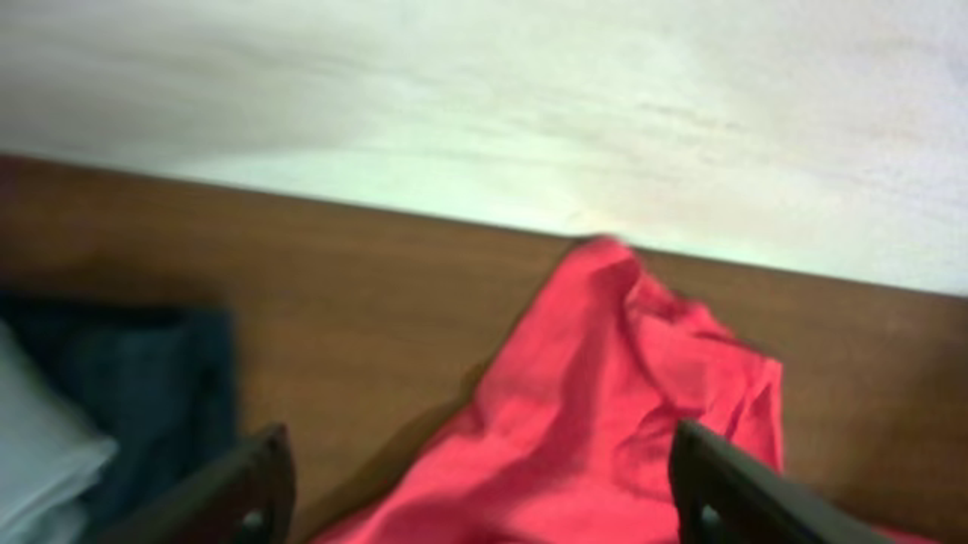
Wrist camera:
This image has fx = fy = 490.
Please tell me the depth of the navy garment at (136, 361) as seen from the camera.
A: 160 millimeters
B: 231 millimeters
C: 111 millimeters
B
What vertical jog, in the tool frame, puts the fingertips in line with the pale grey garment at (55, 452)?
A: down 80 millimeters
B: up 80 millimeters
A
Tell me how far into the scene the pale grey garment at (55, 452) sits, measured from the camera.
A: 197 millimeters
B: 74 millimeters
C: 121 millimeters
D: 46 millimeters
A
